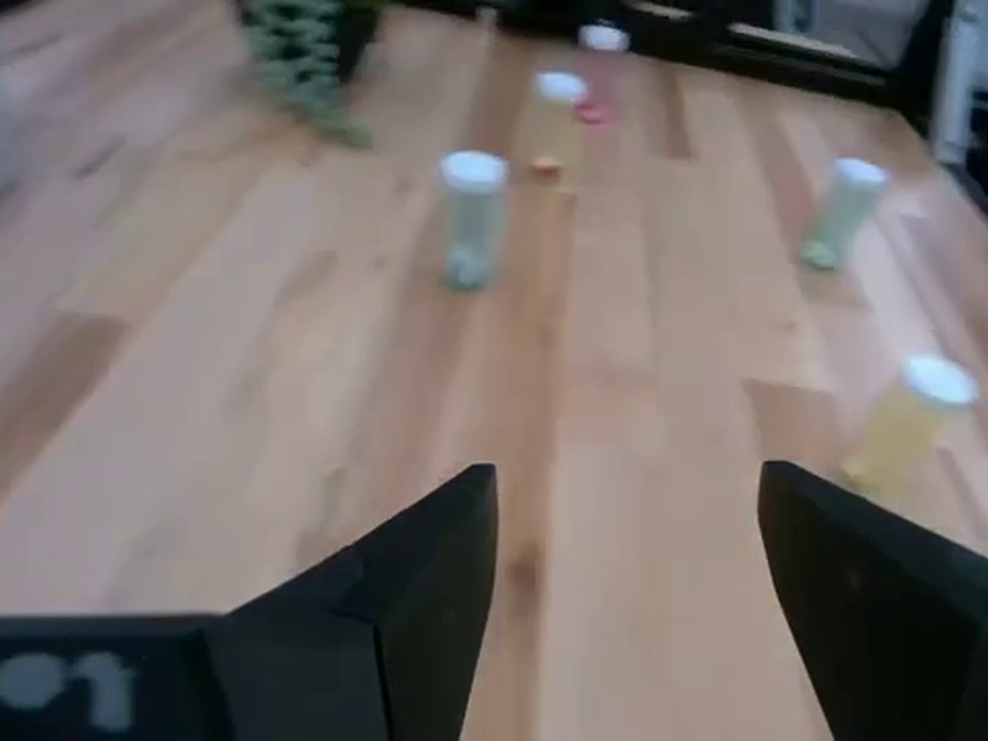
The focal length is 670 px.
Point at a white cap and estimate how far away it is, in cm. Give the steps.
Location: (472, 167)
Edges: (443, 171), (505, 171)
Size in the image = 505 - 443 = 62 px
Actual size: about 2.7 cm
Depth = focal length * actual size / size in the image = 670 * 2.7 / 62 = 29.2 cm
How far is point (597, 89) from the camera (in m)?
0.497
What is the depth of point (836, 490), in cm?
9.2
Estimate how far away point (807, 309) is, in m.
0.375
